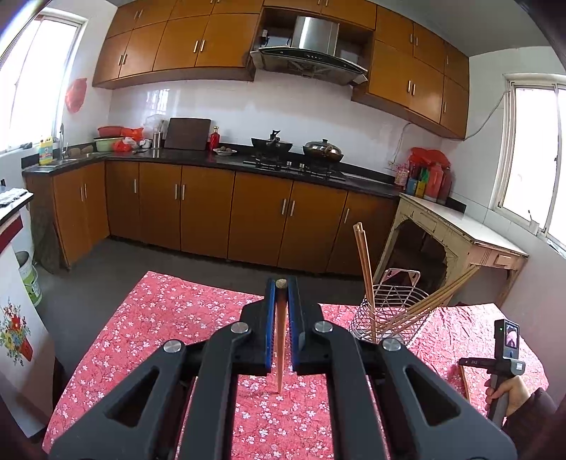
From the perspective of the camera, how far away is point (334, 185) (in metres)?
1.374

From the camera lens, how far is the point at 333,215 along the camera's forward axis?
1.457 meters

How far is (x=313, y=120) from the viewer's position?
1.706m

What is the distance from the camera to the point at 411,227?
1414 millimetres

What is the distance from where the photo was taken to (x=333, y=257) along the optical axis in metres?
1.596

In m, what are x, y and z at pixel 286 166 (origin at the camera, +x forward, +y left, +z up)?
(1.467, -0.026, 0.436)

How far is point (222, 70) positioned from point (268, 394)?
6.008ft

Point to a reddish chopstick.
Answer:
(280, 340)

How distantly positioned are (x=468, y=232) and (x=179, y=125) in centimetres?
219.3

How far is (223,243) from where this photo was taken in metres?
1.534

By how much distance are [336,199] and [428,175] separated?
1019 mm

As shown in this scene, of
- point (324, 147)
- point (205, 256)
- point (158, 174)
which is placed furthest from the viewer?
point (205, 256)

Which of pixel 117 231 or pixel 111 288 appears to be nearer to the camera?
pixel 111 288

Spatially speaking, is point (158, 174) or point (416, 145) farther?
point (416, 145)

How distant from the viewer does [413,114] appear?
4.577 feet

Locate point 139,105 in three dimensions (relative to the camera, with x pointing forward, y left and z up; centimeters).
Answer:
(156.9, 143.2, 124.9)

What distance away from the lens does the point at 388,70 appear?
119.6cm

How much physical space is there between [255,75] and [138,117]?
4.053 feet
